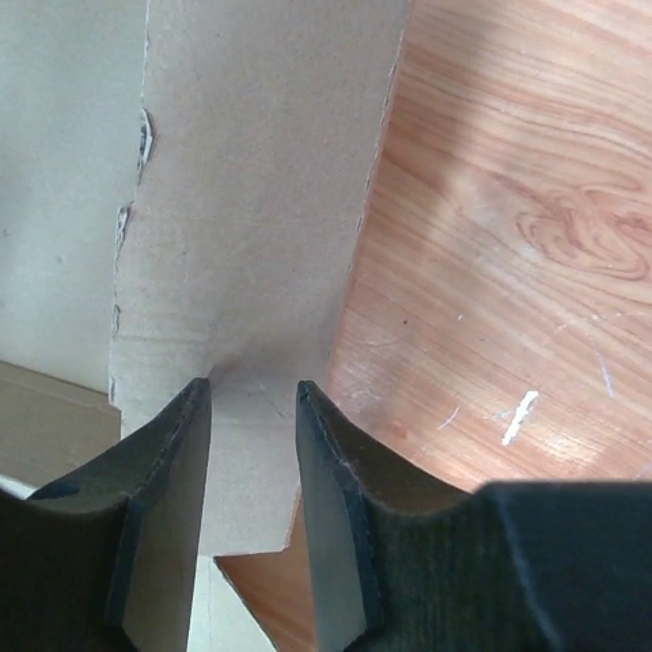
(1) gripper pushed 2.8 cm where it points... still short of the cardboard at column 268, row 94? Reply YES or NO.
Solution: YES
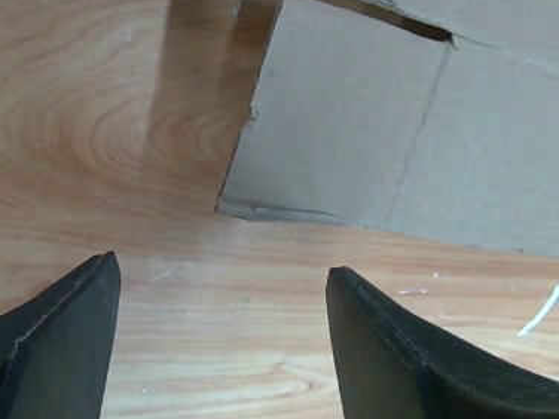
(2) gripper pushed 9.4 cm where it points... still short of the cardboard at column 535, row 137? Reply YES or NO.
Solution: NO
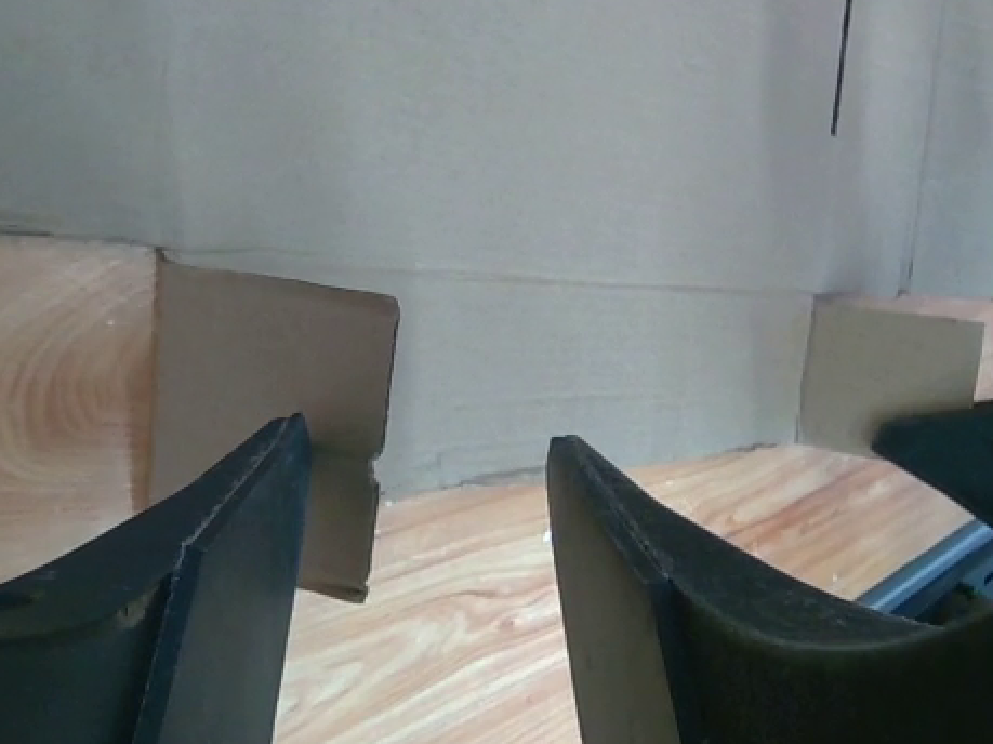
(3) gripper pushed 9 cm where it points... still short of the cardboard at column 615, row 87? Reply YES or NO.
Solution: YES
